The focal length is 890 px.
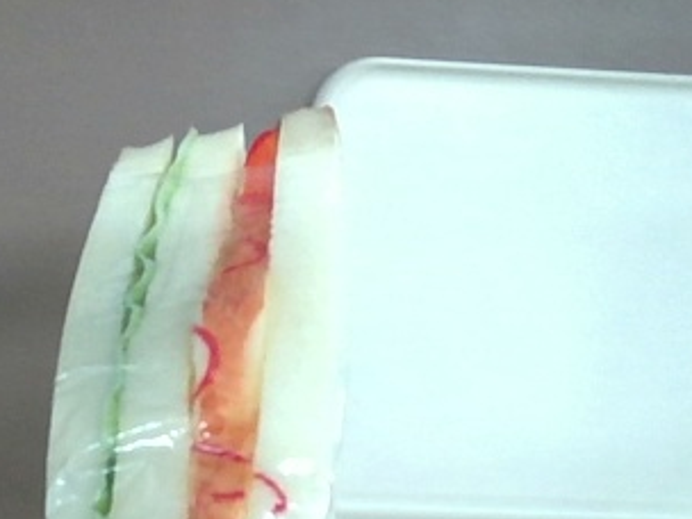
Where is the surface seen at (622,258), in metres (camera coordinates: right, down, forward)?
(0.153, 0.001, 0.516)

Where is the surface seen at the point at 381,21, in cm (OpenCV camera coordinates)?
(1.7, -12.4, 48.6)

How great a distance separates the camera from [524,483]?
1.725 feet

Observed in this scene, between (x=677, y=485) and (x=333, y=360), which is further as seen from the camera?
(x=677, y=485)

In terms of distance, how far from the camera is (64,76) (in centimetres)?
46.9

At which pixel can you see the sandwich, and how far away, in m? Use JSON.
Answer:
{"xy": [196, 483], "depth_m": 0.133}

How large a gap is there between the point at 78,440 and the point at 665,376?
1.483 ft

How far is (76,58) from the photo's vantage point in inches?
18.46

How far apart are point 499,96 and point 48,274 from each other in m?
0.263

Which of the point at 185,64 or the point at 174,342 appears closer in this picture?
the point at 174,342

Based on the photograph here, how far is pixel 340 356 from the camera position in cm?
15.6

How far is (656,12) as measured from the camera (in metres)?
0.502

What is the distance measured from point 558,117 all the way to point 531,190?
4.0 cm

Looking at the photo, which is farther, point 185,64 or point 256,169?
point 185,64

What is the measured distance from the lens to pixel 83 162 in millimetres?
476

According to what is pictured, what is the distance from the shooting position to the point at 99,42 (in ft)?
1.540

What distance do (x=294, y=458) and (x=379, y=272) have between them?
36.1 cm

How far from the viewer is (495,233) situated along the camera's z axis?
19.87 inches
